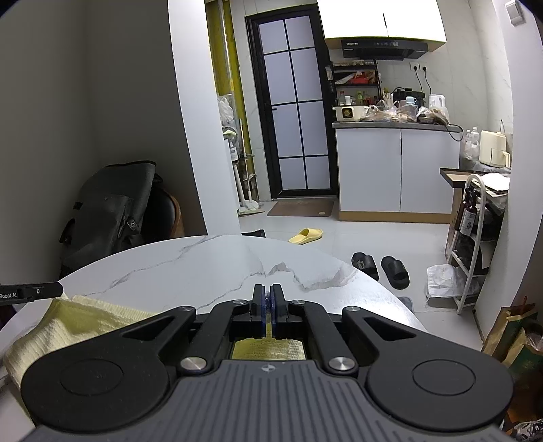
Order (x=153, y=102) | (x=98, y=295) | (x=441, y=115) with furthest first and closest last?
(x=441, y=115), (x=153, y=102), (x=98, y=295)

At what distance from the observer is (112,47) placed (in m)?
0.606

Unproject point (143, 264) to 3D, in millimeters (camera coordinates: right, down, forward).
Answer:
(-193, 52, 353)

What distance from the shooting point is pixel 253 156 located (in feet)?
8.133

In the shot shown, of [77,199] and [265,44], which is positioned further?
[265,44]

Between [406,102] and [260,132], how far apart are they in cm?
139.4

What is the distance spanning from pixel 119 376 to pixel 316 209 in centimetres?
226.7

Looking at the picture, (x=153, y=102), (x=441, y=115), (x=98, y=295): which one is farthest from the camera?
(x=441, y=115)

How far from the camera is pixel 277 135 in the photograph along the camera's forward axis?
2362 millimetres

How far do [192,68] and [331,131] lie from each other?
169.6 centimetres

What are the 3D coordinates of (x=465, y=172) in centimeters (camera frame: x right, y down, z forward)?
(116.0, -33.9, 112.4)

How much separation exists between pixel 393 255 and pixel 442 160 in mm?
821

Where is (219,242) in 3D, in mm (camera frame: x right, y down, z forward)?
(-76, 19, 388)

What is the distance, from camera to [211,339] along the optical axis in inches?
2.69

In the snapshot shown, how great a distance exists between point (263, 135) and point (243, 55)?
0.865 metres

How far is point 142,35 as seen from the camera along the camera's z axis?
22.44 inches

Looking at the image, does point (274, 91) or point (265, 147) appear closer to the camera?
point (274, 91)

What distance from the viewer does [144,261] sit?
35.9 centimetres

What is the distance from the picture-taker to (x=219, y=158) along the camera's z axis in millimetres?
918

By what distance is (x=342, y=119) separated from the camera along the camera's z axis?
5.522ft

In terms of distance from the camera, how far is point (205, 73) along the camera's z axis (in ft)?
2.547

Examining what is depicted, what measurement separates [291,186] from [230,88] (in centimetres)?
117.3

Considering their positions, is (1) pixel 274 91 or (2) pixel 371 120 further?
(1) pixel 274 91
